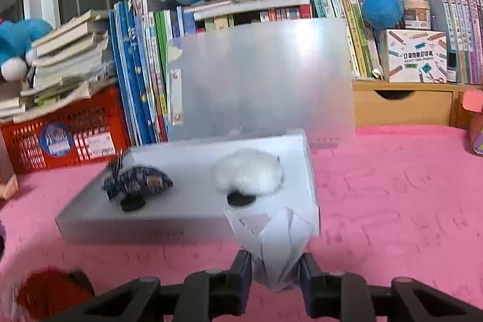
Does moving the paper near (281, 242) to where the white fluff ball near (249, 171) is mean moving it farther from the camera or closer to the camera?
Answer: farther
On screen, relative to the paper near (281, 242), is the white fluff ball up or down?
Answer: up
